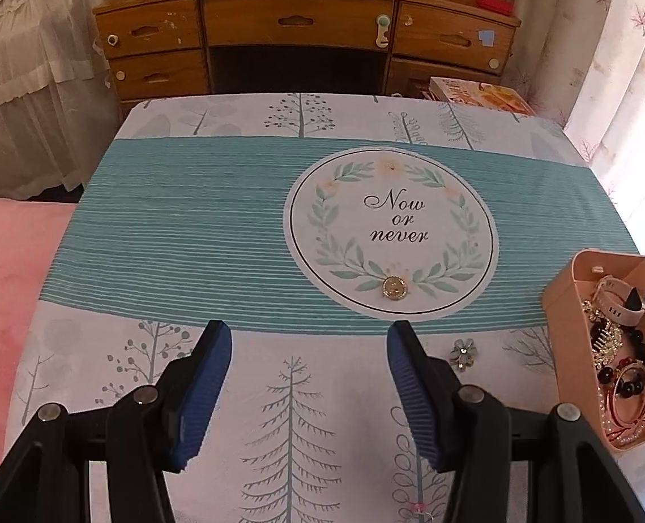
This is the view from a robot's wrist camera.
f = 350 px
> Checking: how far is the spot at (272, 491) from my camera right now in mm?
approx. 181 millimeters
> What distance separates the spot at (267, 487) from the camera in mm?
approx. 182 millimeters
> I want to know how far the spot at (415, 19) is from the spot at (400, 267). Give it in mm.
approx. 726 millimeters
> Depth of the spot at (233, 18) from the viewer in mm?
approx. 689 millimeters
> The spot at (128, 366) or the spot at (400, 267), farther from camera?
the spot at (400, 267)
> Find the distance between the spot at (363, 168) and the camera. Give it in mm.
approx. 341 millimeters
> Between the spot at (233, 18) and the spot at (128, 366), how far is it in mm?
approx. 830 millimeters
> I'd like to know the distance between the spot at (267, 487) and the spot at (272, 491). Give it in mm.
approx. 4 millimeters
